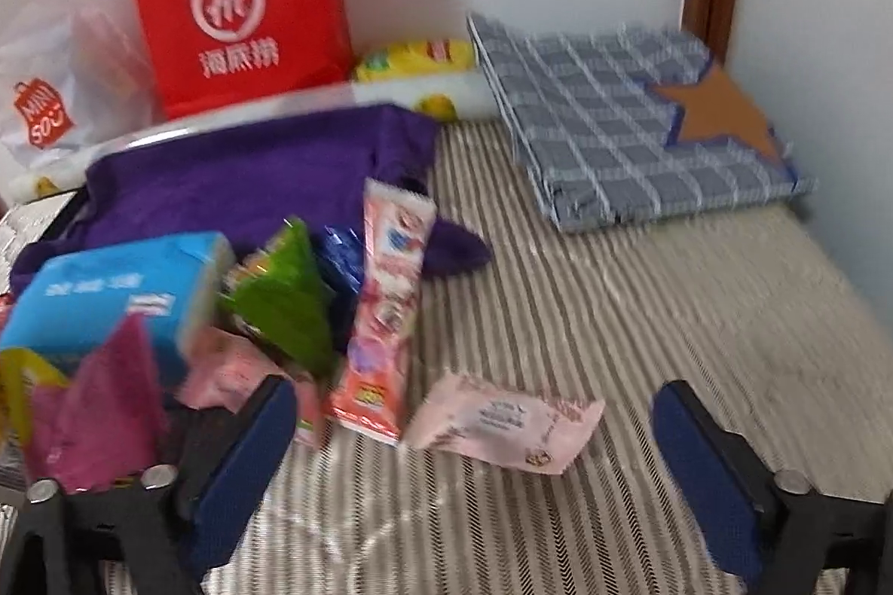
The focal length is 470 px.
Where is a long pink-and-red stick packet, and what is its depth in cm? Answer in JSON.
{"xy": [386, 315], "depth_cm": 20.6}
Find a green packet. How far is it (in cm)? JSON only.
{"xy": [285, 300], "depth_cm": 19.7}
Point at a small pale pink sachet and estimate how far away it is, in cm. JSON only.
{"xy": [503, 424], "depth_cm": 17.8}
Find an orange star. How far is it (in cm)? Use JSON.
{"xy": [724, 110], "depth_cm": 38.4}
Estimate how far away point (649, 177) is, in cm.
31.7
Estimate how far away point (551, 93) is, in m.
0.39
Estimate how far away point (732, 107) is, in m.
0.39
